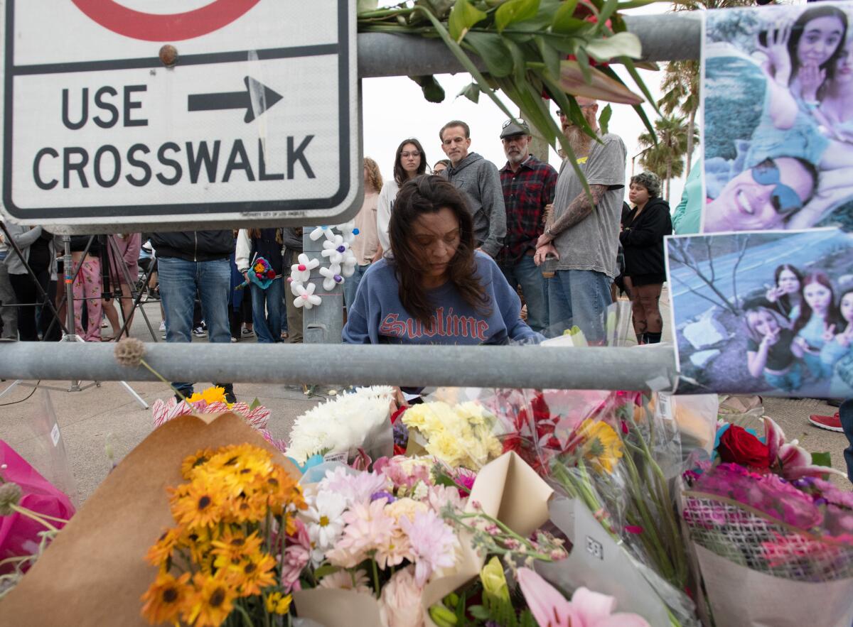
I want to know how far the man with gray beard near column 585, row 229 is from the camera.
Roughly 11 ft.
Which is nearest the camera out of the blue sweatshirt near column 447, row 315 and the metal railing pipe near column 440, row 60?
That would be the metal railing pipe.
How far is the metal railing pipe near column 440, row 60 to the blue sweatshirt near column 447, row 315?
It comes to 4 ft.
